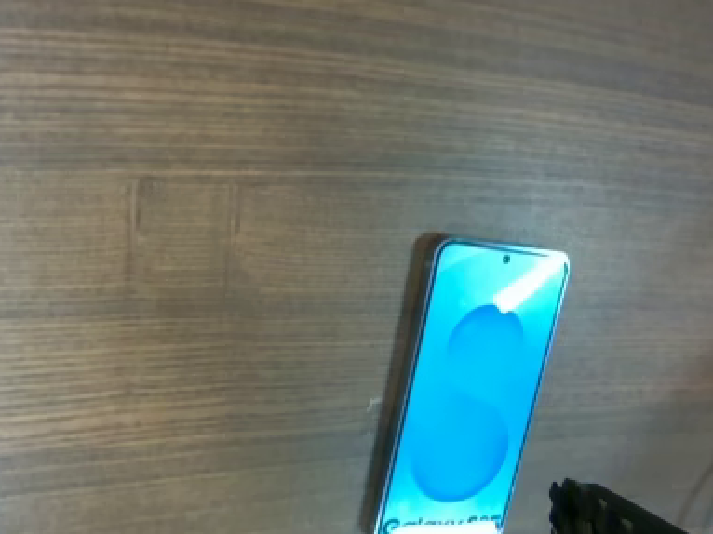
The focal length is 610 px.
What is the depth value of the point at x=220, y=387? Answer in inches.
9.2 in or so.
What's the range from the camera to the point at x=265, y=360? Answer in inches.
Around 9.4 in.
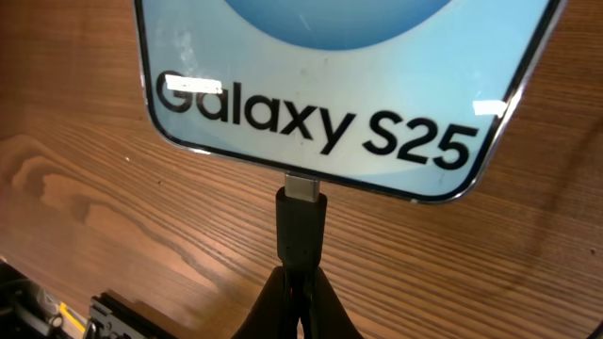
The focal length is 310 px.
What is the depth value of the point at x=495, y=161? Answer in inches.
9.7 in or so.
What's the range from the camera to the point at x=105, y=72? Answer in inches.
Around 17.3 in.
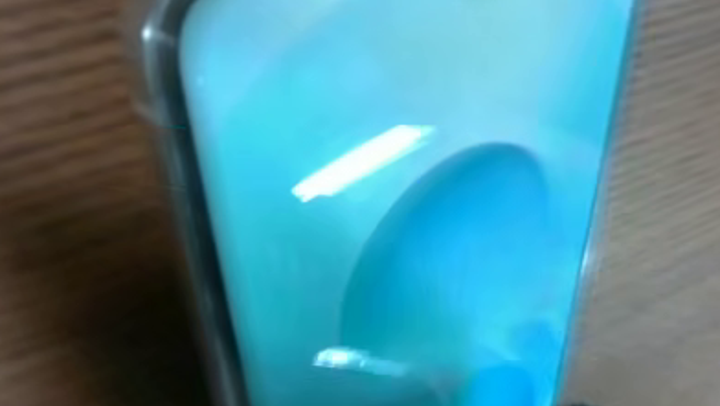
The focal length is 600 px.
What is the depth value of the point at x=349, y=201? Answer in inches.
2.9 in or so.
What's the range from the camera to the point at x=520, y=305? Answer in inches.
Around 4.0 in.
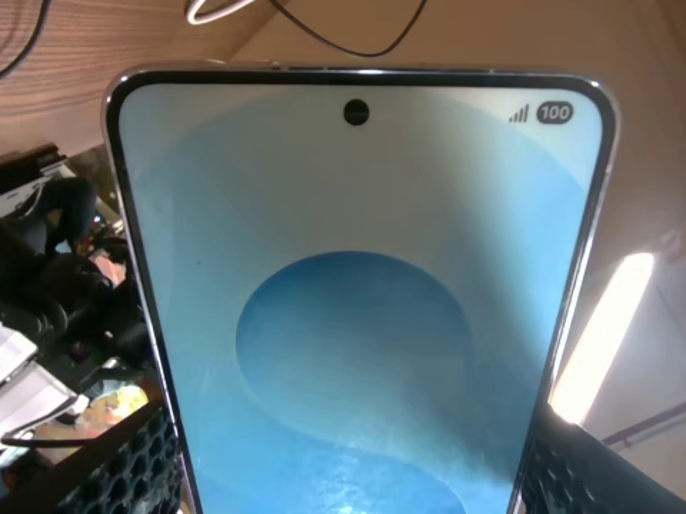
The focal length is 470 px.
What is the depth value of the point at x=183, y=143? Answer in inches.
2.6 in or so.
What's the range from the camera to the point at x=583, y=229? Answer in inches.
Around 2.7 in.
